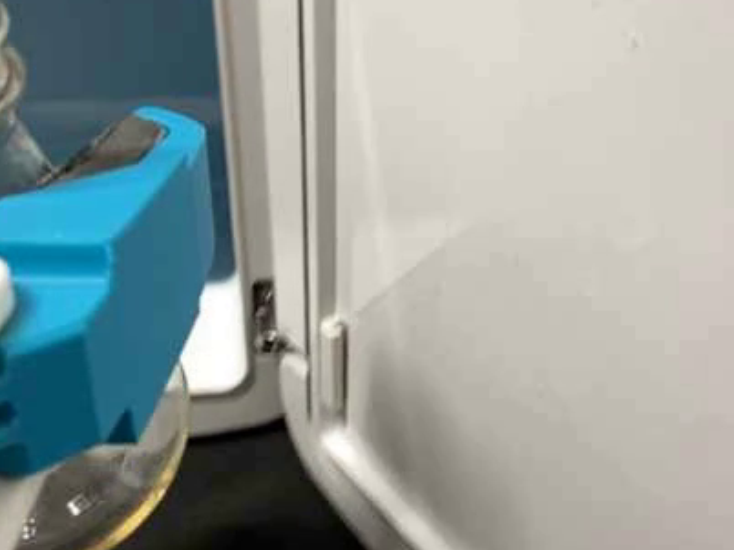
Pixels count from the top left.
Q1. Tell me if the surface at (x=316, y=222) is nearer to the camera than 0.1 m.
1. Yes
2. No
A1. 2

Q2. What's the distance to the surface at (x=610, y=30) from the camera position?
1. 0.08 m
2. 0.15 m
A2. 2

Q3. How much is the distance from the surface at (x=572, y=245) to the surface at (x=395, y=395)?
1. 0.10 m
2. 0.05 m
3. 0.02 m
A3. 1

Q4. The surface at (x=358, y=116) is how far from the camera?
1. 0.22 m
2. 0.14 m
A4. 1

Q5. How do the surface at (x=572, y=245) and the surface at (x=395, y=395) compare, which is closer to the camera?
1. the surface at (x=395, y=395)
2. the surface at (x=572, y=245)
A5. 2

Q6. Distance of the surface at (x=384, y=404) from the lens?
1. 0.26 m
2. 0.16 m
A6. 1

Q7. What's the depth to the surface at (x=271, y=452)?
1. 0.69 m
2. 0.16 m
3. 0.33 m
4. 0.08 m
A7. 3

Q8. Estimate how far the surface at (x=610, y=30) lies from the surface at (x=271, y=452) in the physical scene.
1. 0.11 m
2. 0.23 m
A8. 2

